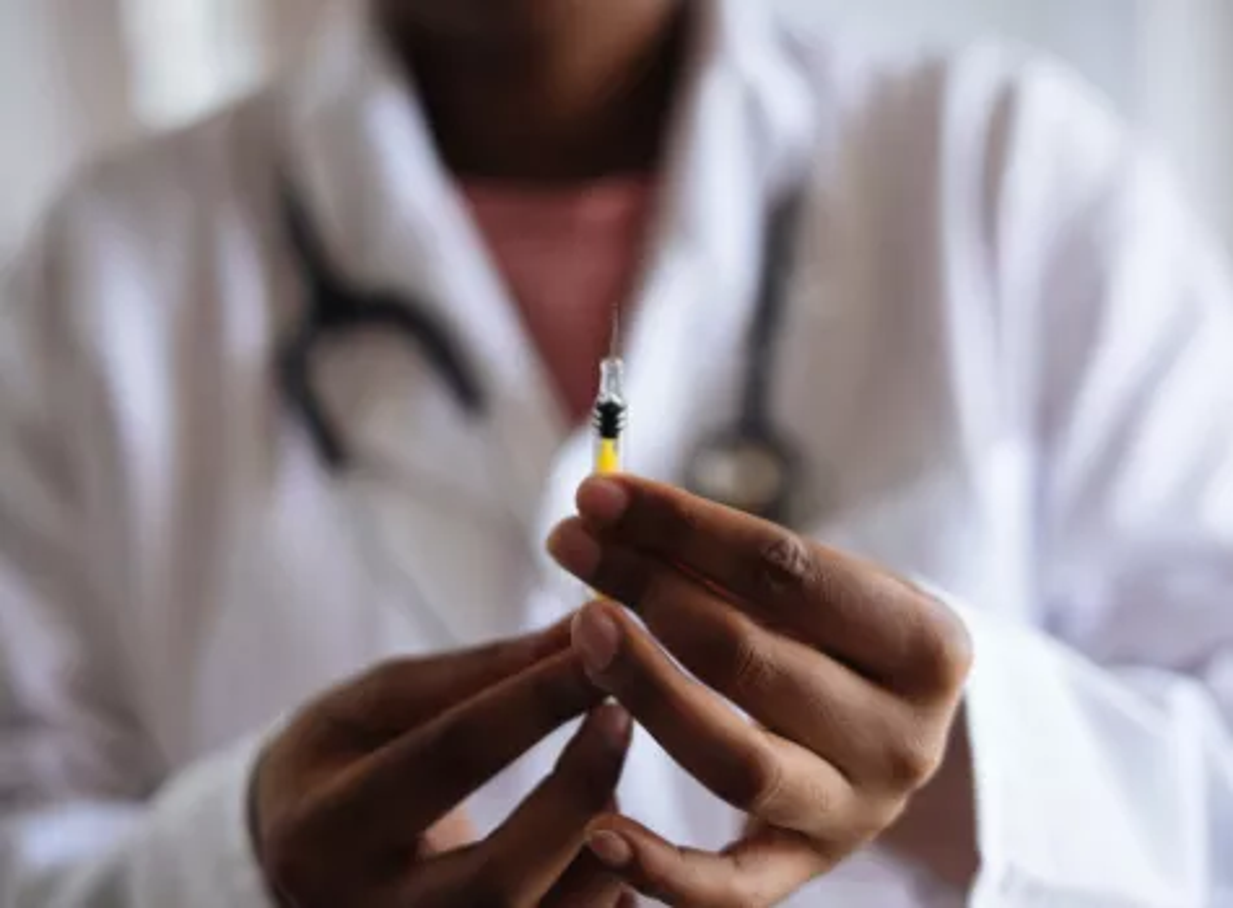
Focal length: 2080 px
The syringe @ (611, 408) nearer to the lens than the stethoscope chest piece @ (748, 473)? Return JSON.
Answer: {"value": true}
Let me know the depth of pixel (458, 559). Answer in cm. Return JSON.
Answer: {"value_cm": 78.9}
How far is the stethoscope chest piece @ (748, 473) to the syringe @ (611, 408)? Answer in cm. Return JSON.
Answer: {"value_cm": 23.3}
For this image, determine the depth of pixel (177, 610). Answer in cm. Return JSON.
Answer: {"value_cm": 81.1}
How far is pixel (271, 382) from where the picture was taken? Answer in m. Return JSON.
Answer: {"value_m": 0.812}
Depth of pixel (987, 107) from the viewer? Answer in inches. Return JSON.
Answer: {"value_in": 32.2}
